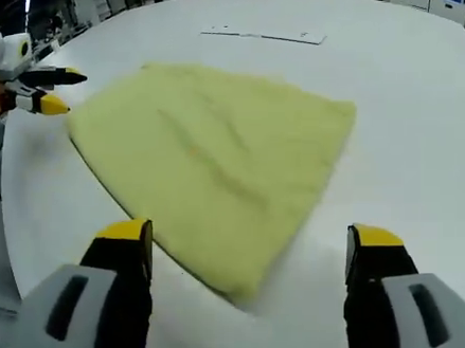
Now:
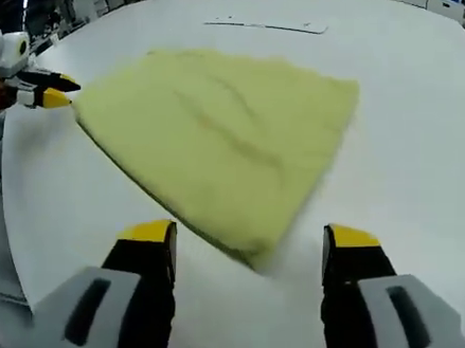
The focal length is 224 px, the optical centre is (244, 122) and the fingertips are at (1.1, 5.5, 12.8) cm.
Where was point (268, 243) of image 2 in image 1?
[251, 283]
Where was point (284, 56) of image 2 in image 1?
[278, 72]
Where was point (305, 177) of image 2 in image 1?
[292, 214]
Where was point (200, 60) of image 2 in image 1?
[193, 78]
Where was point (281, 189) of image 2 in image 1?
[266, 227]
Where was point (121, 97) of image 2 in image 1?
[112, 116]
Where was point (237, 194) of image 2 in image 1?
[221, 230]
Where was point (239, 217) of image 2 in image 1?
[223, 255]
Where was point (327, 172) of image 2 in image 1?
[317, 205]
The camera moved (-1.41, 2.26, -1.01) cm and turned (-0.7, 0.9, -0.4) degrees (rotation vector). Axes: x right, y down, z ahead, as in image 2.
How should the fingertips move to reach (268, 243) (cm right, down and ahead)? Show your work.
Same point in image 1: (251, 283)
Lens distortion: too large to triangulate
Estimated depth ≈ 12.6 cm
Right of the camera ≈ 1.5 cm
Down from the camera ≈ 7.7 cm
From the fingertips = (right, down, depth) - fingertips = (1.5, 7.7, 12.6) - (1.1, 5.5, 12.8) = (0.4, 2.2, -0.2) cm
Would the fingertips close on that exact spot? no
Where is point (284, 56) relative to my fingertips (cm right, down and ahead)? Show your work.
Same point in image 1: (278, 72)
Lens distortion: too large to triangulate
Estimated depth ≈ 31.9 cm
Right of the camera ≈ 5.9 cm
Down from the camera ≈ -9.8 cm
From the fingertips = (right, down, depth) - fingertips = (5.9, -9.8, 31.9) - (1.1, 5.5, 12.8) = (4.8, -15.3, 19.1) cm
Would the fingertips close on that exact spot? no
